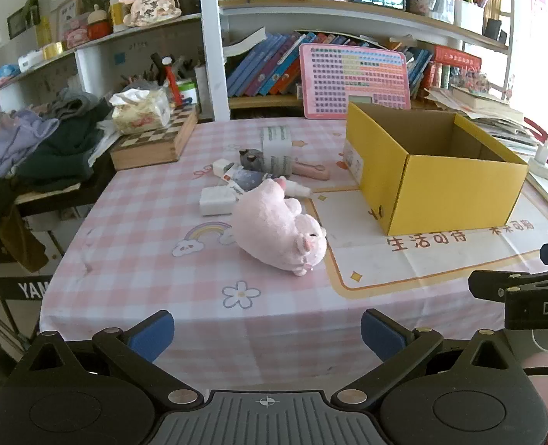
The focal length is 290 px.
At what distance from the camera does the point at x=201, y=1 appear? Answer: 496 mm or so.
Based on this photo, what's the distance between the point at x=316, y=110 and the point at x=151, y=309? Answer: I get 595 mm.
How far is the point at x=135, y=101 from the point at x=387, y=179? Answer: The distance is about 506 mm.
Would you say the point at x=135, y=101 is behind the point at x=387, y=179, depth-wise, from the camera's view? Write 1 for yes and 0 for no. Answer: 1
The point at x=316, y=110 is how far from the camera? Answer: I'd say 674 mm.
